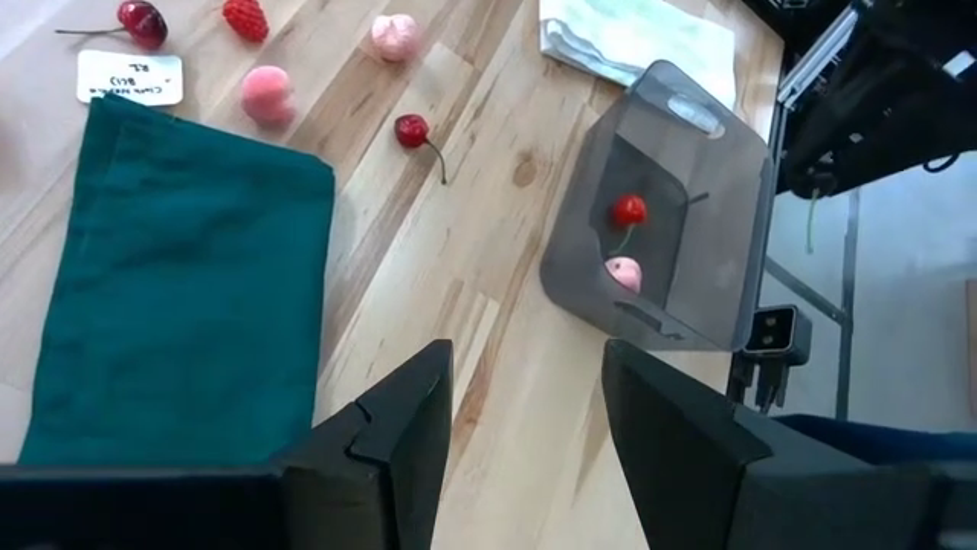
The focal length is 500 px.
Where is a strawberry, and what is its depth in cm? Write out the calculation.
Position in the image: (252, 32)
Edge pixels: (228, 21), (266, 21)
Size in the image = 266 - 228 = 38 px
Actual size ≈ 2.2 cm
Depth = focal length × actual size / size in the image = 500 × 2.2 / 38 = 28.9 cm
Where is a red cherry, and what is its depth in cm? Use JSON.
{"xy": [412, 129], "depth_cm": 34.2}
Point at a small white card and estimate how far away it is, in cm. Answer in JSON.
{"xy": [138, 77], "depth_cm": 28.2}
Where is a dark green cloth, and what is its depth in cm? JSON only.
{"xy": [177, 364], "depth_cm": 24.9}
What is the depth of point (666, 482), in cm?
7.7
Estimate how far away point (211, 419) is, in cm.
25.0
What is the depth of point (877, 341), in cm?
234.0
